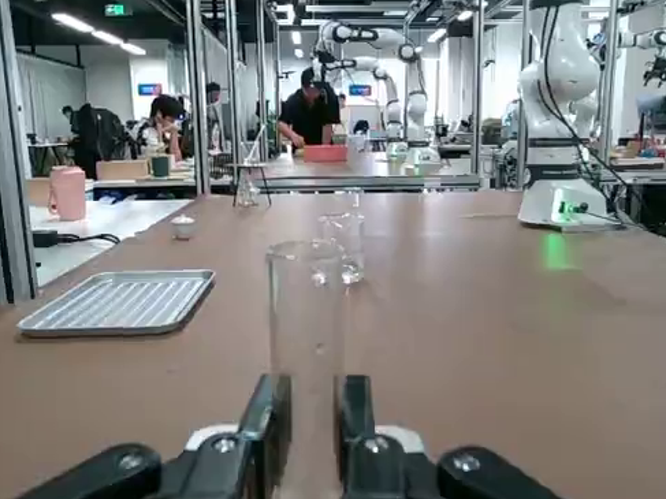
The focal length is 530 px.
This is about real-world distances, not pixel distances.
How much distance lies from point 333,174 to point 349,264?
1.933 metres

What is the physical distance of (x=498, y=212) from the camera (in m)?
1.461

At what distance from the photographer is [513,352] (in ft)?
1.856

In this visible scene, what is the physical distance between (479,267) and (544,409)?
466 mm

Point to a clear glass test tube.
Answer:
(305,317)

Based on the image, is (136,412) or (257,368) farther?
(257,368)

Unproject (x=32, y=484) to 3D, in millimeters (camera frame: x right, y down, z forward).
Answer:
(-208, 162, 374)

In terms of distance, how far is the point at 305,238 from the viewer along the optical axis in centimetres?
115.7

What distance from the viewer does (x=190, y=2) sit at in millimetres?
1789

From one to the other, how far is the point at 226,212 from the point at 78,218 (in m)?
0.430

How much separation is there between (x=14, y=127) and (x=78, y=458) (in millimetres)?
506

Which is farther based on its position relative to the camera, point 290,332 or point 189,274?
point 189,274

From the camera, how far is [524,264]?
0.916 meters

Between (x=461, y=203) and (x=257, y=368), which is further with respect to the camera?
(x=461, y=203)

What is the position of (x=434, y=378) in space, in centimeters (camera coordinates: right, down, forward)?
(9.8, 12.4, 51.4)

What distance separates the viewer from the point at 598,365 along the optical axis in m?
0.528

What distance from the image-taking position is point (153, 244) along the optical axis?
1.147 m

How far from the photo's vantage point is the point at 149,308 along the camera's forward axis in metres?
0.716
